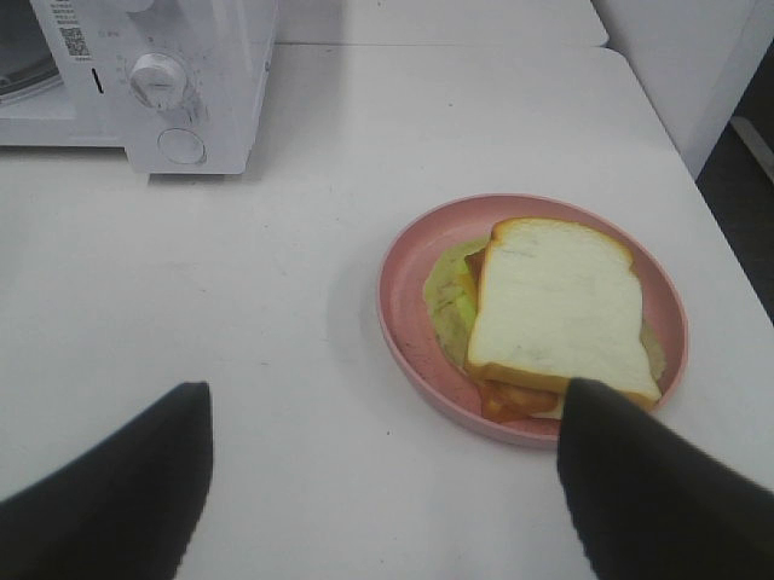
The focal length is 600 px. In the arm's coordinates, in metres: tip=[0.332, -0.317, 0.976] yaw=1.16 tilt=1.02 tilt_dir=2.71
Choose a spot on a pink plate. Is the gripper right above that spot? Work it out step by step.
Pink plate: at (405, 302)
Going straight down, the gripper lands: below the image
Gap right in the image ≈ 0.029 m
Gap up in the image ≈ 0.195 m
Image right, in the arm's axes = (cos(yaw), sin(yaw)) = (cos(1.16), sin(1.16)) = (0.399, 0.917)
Image up, in the arm's axes = (-sin(yaw), cos(yaw)) = (-0.917, 0.399)
Move = gap right * image right + gap up * image up = 0.029 * (0.399, 0.917) + 0.195 * (-0.917, 0.399) = (-0.167, 0.104) m
Goal = tip + move = (0.332, -0.317) + (-0.167, 0.104) = (0.165, -0.213) m
Distance to move = sqrt((-0.167)^2 + 0.104^2) = 0.197 m
Lined up (within 0.02 m)? 0.197 >= 0.02, so no
